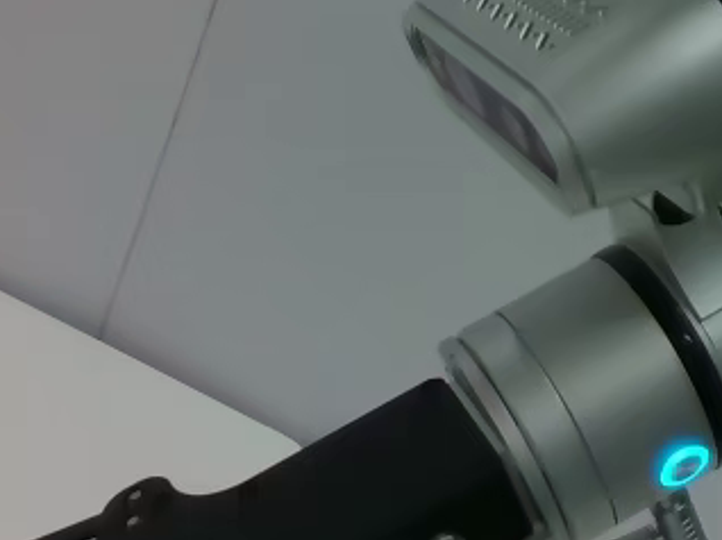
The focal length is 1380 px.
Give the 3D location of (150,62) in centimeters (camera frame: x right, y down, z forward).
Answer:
(-15.0, -14.9, 100.0)

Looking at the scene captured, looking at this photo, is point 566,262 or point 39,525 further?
point 566,262

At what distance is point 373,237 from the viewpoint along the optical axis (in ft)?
3.049

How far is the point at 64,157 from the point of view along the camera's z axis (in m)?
1.030

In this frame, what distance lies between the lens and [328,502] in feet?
1.043

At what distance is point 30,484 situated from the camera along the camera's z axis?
27.60 inches

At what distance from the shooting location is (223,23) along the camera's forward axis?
3.203 ft

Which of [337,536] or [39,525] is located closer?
[337,536]

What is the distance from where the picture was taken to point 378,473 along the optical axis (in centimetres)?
31.9

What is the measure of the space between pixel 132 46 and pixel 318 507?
737 mm

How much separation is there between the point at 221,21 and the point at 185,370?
0.248 meters

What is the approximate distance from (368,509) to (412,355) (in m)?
0.605

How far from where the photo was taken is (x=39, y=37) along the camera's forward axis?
1.037m

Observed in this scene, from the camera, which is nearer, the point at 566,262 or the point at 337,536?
the point at 337,536

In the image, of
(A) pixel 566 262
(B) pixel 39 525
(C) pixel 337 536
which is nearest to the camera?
(C) pixel 337 536

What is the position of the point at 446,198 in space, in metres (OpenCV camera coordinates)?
(0.056, -0.047, 0.908)

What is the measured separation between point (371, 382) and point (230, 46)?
0.256 metres

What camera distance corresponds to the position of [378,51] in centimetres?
92.9

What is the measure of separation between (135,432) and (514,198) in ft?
0.912

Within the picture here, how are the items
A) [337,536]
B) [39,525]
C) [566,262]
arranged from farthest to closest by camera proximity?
1. [566,262]
2. [39,525]
3. [337,536]

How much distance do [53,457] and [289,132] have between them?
306 millimetres

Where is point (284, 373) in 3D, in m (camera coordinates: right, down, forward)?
(-0.052, 0.071, 0.956)

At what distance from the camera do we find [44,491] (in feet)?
2.286
